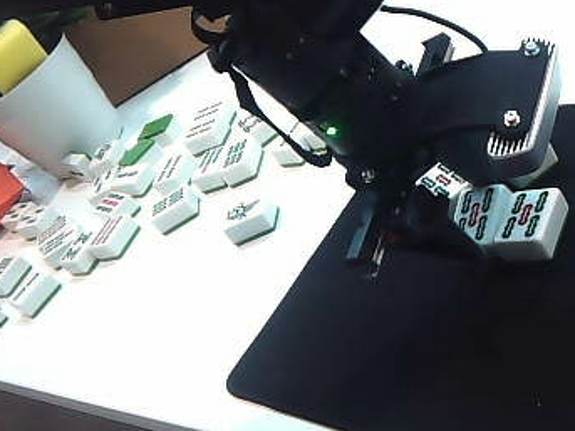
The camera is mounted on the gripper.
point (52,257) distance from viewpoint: 88.1 centimeters
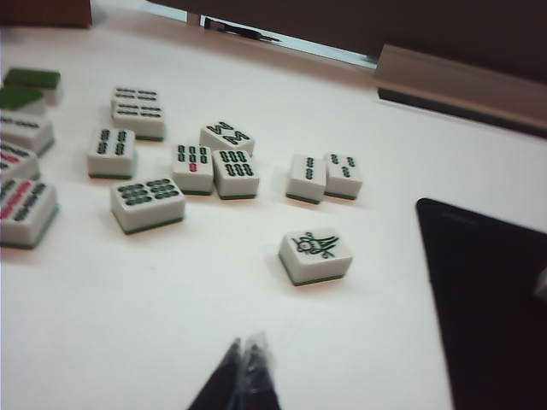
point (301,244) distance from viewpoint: 27.5 centimeters
